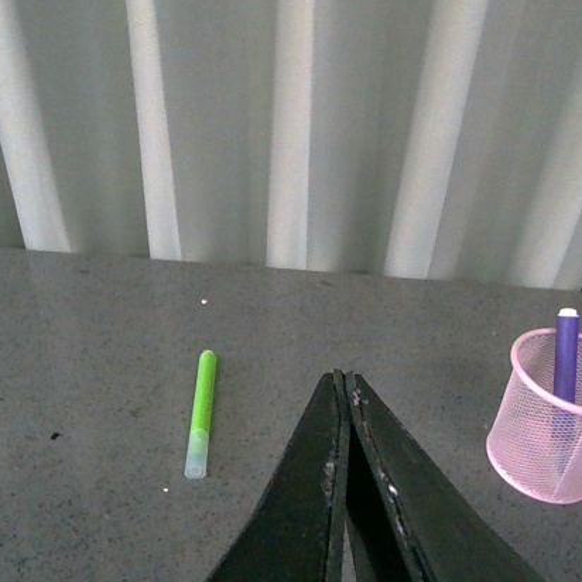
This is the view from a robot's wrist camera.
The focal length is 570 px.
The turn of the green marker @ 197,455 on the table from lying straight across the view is 87 degrees.
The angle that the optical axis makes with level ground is 32 degrees.
